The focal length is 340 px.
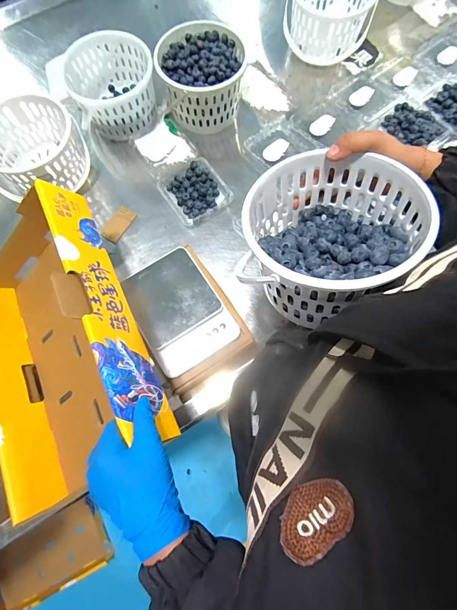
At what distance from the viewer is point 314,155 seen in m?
0.359

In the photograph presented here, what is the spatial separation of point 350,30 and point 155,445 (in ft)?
2.970

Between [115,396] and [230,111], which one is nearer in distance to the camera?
[115,396]

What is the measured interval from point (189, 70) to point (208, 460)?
4.173ft

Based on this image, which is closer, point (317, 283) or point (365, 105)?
point (317, 283)

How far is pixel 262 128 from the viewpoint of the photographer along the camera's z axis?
752 mm

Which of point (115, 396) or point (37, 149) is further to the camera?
point (37, 149)

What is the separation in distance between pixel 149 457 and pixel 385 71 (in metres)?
0.948

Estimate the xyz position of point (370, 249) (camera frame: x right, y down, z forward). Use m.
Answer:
(0.138, -0.054, 0.326)

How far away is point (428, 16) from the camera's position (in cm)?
85.2

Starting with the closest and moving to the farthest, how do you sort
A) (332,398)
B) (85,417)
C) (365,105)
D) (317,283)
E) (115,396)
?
(332,398)
(317,283)
(115,396)
(85,417)
(365,105)

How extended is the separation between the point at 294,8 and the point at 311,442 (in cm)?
89.1

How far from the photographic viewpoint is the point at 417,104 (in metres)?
0.737

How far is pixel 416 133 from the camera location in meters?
0.716

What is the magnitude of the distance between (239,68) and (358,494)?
2.457 feet

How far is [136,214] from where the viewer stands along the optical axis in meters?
0.694

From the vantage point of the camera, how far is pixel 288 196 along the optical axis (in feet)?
1.283

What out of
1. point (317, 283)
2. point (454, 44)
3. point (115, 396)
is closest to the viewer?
point (317, 283)

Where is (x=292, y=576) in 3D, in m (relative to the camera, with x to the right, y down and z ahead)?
(0.029, 0.123, 0.153)

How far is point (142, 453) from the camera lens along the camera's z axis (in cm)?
31.9

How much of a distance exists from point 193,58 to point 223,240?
1.164ft

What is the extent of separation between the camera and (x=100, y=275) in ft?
1.463

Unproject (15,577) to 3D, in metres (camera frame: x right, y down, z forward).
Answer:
(-0.755, 0.966, 1.191)
